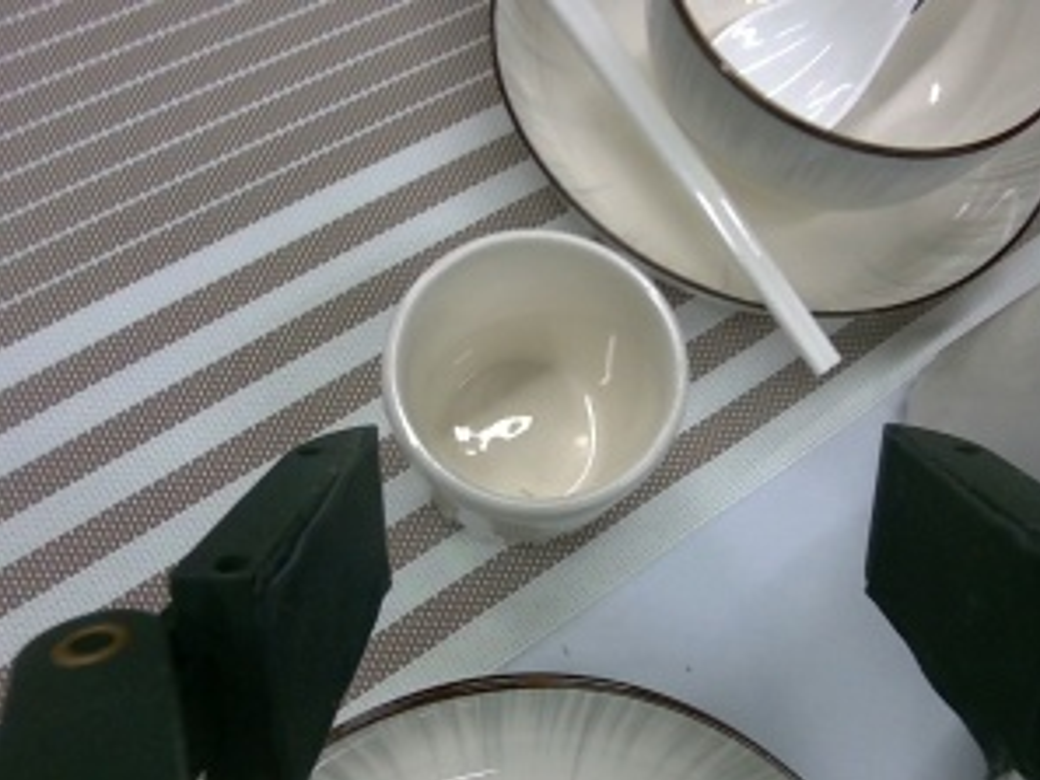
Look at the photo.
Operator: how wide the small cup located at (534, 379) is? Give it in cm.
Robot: For the small cup located at (534, 379), the width is 6.3 cm.
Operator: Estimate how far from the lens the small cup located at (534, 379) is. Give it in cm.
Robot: The depth at the small cup located at (534, 379) is 22.6 cm.
